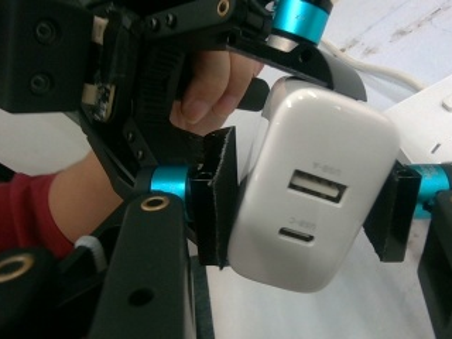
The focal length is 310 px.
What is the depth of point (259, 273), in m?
0.094
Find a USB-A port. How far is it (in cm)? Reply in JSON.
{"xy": [308, 184], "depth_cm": 8.1}
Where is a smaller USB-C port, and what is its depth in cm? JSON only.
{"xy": [286, 232], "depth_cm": 9.0}
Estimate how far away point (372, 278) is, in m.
0.181
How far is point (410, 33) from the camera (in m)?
0.318
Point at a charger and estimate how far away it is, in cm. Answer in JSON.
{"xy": [326, 144], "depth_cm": 7.8}
